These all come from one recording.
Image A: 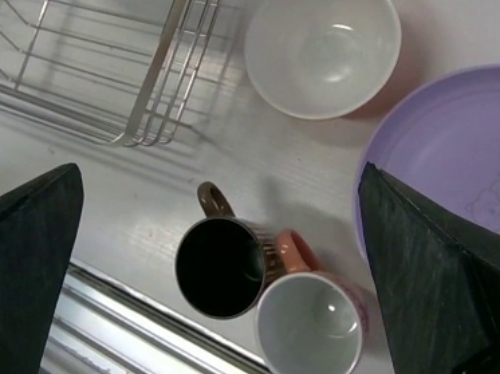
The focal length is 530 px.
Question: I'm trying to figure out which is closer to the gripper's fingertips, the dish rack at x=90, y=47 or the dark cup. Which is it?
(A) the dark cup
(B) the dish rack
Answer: (A) the dark cup

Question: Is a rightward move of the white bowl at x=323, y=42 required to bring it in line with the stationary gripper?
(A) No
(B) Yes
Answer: (A) No

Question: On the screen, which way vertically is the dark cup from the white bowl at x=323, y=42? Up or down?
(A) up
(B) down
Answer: (B) down

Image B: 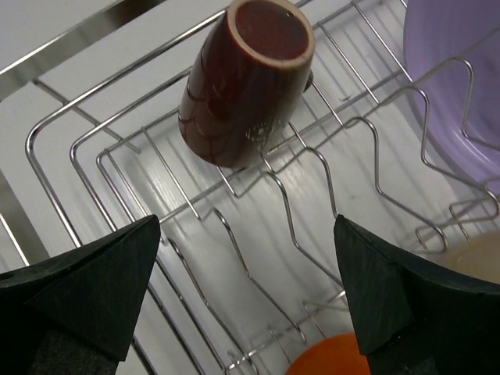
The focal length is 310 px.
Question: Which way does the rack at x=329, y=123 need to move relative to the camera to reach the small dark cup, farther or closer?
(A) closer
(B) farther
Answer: (A) closer

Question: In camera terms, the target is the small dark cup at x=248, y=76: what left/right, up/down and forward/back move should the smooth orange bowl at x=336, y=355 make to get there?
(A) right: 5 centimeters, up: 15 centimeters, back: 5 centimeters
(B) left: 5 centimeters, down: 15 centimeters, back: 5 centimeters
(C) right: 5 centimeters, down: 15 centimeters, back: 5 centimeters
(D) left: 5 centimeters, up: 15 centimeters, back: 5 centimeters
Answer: (D) left: 5 centimeters, up: 15 centimeters, back: 5 centimeters

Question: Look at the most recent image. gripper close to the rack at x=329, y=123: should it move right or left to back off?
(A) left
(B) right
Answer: (A) left

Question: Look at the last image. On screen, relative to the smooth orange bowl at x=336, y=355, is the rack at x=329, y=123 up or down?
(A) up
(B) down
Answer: (A) up

